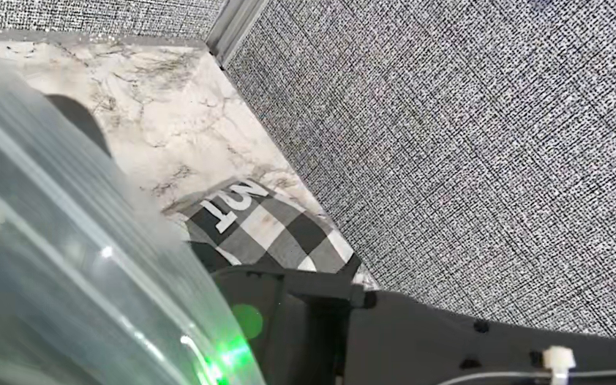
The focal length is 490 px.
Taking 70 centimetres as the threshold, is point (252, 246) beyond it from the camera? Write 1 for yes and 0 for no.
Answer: 0
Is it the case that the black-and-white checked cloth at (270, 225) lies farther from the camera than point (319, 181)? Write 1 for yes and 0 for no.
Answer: 0
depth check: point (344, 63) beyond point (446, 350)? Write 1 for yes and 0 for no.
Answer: 1
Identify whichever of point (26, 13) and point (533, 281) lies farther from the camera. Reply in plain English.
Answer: When point (26, 13) and point (533, 281) are compared by camera distance, the farther is point (533, 281).
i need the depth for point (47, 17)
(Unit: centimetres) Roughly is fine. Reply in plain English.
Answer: The camera's distance to point (47, 17) comes out to 52 centimetres.
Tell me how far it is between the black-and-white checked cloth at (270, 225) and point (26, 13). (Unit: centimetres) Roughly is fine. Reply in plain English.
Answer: distance from the black-and-white checked cloth at (270, 225) to point (26, 13) is roughly 33 centimetres
